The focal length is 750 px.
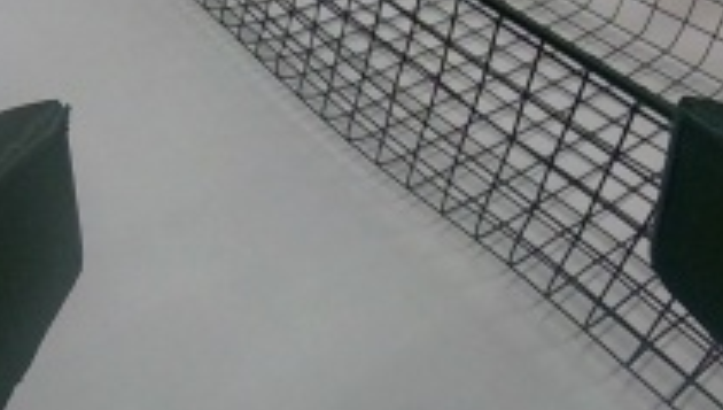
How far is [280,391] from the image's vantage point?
0.604 feet

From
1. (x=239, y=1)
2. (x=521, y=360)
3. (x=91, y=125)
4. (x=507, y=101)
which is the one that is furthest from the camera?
(x=239, y=1)

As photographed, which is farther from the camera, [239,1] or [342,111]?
[239,1]

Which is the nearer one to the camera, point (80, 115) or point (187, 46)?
point (80, 115)

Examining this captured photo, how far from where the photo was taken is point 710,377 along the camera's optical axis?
7.92 inches

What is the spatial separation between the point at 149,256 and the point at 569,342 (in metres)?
0.117

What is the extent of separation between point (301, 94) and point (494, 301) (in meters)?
0.103

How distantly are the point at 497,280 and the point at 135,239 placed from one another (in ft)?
0.341

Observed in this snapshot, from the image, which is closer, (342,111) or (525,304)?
(525,304)

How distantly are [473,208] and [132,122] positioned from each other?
11.6 cm

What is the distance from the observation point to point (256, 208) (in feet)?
0.742

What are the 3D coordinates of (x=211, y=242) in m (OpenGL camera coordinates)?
(-0.043, -0.011, -0.215)

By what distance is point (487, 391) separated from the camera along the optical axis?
0.191 m

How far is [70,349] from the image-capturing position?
18.5 cm

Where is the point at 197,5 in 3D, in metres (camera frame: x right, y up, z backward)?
(-0.068, 0.083, -0.305)

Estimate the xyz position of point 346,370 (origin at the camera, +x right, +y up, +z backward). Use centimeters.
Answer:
(-0.4, -4.1, -19.0)

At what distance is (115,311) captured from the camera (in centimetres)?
19.5

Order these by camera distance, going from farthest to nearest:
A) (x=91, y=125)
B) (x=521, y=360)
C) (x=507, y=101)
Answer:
(x=507, y=101), (x=91, y=125), (x=521, y=360)

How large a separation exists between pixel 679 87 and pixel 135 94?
0.204 metres

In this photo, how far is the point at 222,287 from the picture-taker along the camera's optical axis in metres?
0.204

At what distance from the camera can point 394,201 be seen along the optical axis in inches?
9.26

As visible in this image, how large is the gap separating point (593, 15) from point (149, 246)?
0.219m

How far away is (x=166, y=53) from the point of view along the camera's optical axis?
0.278 m
